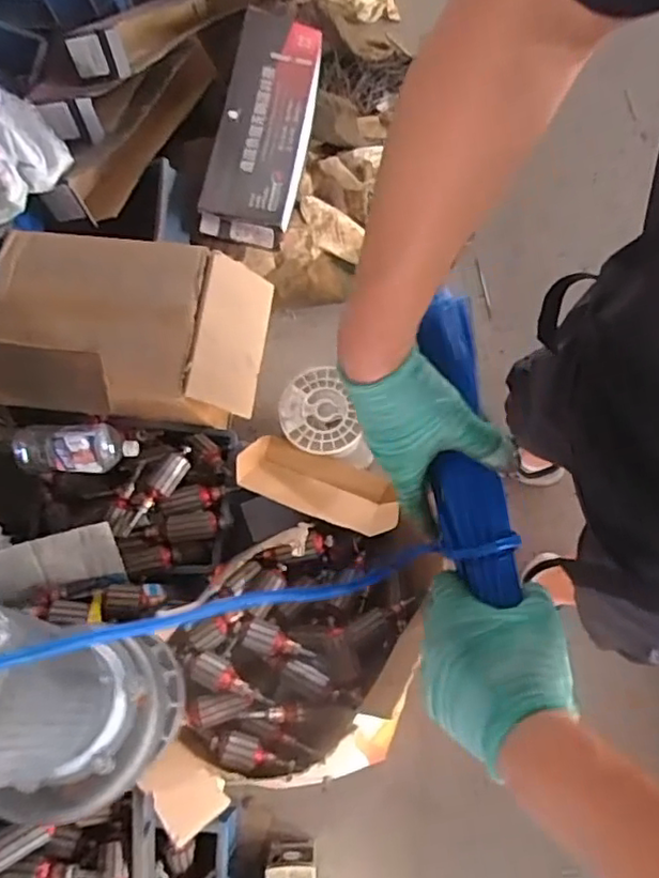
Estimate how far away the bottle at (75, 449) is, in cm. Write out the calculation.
Opposite edges: (10, 449), (139, 449)
Actual span ≈ 25.8 cm
Apparent span = 139 − 10 = 129 px
Focal length ≈ 630 px
Depth = focal length × actual span / apparent span = 630 × 25.8 / 129 = 126.0 cm
